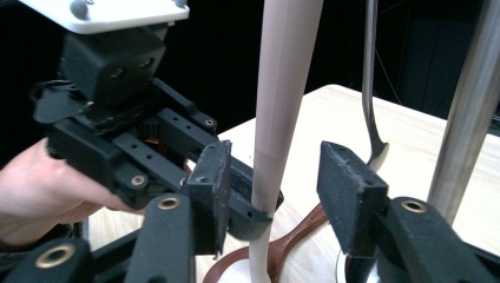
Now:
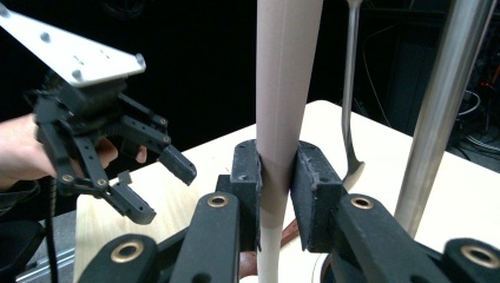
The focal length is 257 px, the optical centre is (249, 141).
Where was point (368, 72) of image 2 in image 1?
[378, 52]
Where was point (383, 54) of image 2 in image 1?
[393, 32]
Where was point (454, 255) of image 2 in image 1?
on the gripper
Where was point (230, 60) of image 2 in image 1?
[234, 50]
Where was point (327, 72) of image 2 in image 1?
[334, 56]
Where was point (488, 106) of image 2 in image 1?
out of view
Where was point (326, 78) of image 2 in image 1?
[333, 62]
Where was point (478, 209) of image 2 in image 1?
out of view
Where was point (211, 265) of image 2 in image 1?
on the gripper
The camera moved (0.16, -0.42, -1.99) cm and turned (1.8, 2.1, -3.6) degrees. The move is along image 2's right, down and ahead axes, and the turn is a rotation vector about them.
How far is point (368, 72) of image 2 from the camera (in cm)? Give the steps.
In image 1: (378, 52)
Lens distortion: small
With the camera's turn undone = (378, 52) rotated by (-1.8, -2.1, 3.6) degrees = (370, 70)
Parallax in x = 370 - 368 = 2 px, too small to triangulate
Estimated depth ≈ 138.2 cm
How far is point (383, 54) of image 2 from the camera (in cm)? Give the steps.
In image 1: (393, 32)
Lens distortion: small
With the camera's turn undone = (393, 32) rotated by (-1.8, -2.1, 3.6) degrees = (385, 52)
Parallax in x = 385 - 383 = 2 px, too small to triangulate
Estimated depth ≈ 129.1 cm
